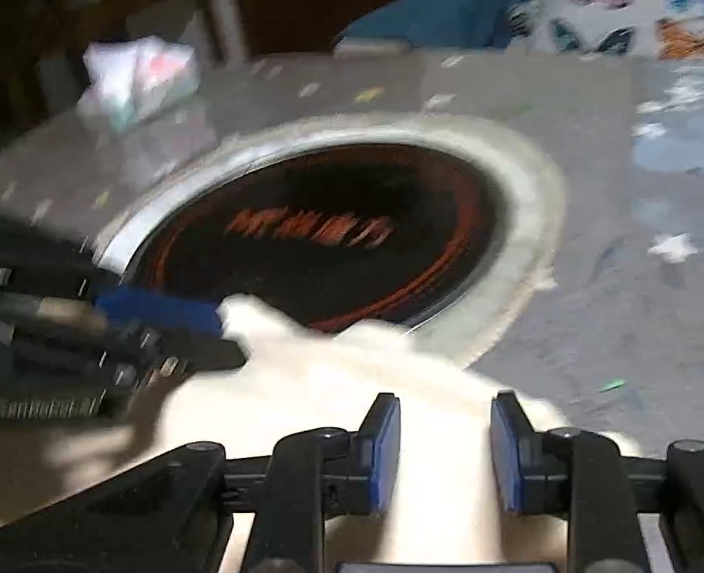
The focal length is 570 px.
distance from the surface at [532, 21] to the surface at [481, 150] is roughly one hundred thirty-one centimetres
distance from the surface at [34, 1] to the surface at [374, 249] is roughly three hundred ninety-nine centimetres
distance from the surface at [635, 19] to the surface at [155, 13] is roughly two hundred twenty-five centimetres
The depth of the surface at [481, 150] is thirty-seven centimetres.
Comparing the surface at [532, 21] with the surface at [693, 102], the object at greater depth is the surface at [532, 21].
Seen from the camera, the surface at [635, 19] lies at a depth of one hundred nineteen centimetres.
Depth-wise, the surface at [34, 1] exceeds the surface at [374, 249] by two hundred seventy-six centimetres.
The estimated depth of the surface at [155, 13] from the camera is two hundred fifty centimetres.
